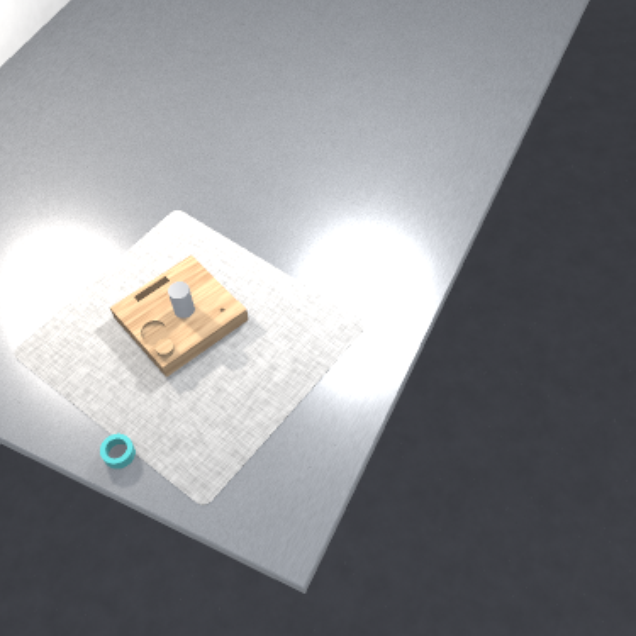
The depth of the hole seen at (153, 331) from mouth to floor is 6 millimetres.
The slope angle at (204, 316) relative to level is 1°.
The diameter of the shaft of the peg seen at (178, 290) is 34 millimetres.
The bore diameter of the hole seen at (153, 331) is 41 millimetres.
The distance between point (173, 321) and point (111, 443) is 220 millimetres.
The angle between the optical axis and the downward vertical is 35°.
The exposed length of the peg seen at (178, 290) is 52 millimetres.
